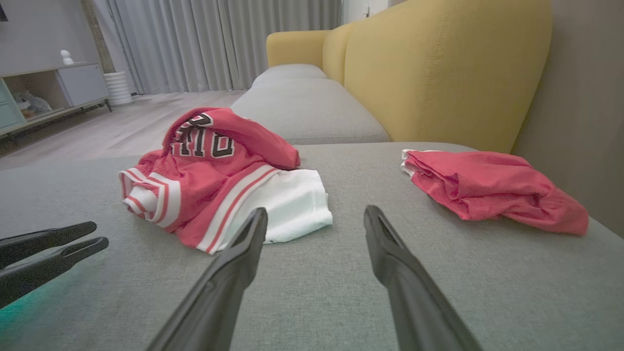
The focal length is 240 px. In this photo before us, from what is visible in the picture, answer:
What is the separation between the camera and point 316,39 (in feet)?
7.960

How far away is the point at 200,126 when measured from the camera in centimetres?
26.1

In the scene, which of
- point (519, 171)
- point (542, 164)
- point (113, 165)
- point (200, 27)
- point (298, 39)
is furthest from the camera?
point (200, 27)

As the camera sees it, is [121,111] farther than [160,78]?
No

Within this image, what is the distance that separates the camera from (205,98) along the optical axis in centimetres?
291.7

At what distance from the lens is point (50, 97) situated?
197.2 centimetres

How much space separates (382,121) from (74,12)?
11.644 feet

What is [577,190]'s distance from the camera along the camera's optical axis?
50.6cm

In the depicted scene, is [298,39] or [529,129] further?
[298,39]

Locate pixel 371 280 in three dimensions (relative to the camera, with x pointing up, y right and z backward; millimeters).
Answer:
(-72, 50, -203)

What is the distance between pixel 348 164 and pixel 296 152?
88 millimetres

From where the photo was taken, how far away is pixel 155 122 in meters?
2.068

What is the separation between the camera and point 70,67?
78.76 inches

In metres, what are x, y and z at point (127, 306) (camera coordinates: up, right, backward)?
(-0.089, -0.146, -0.185)

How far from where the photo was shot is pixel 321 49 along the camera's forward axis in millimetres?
2468

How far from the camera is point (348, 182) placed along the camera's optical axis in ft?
1.065

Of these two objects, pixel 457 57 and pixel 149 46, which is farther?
pixel 149 46

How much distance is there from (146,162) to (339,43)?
5.446ft

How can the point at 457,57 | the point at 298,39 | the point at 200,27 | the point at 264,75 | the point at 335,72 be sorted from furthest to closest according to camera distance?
1. the point at 200,27
2. the point at 298,39
3. the point at 264,75
4. the point at 335,72
5. the point at 457,57

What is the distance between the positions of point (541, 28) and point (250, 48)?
3429mm

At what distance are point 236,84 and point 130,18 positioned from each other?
4.873 feet

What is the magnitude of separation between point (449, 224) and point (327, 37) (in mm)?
2549

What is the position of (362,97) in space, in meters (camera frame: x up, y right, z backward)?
(0.427, 0.219, -1.048)
